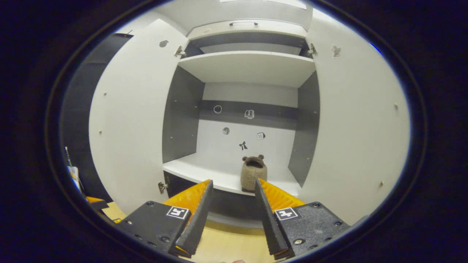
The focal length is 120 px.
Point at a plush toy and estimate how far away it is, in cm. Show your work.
Position in the image: (254, 167)
Opposite edges: (241, 173), (267, 173)
Span in the image = 267 - 241 = 26 px
Physical span ~ 6.2 cm
Distance = focal length * physical span / span in the image = 120 * 6.2 / 26 = 28.6 cm
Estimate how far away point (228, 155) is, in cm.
56.9
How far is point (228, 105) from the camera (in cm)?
55.4
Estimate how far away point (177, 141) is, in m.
0.45
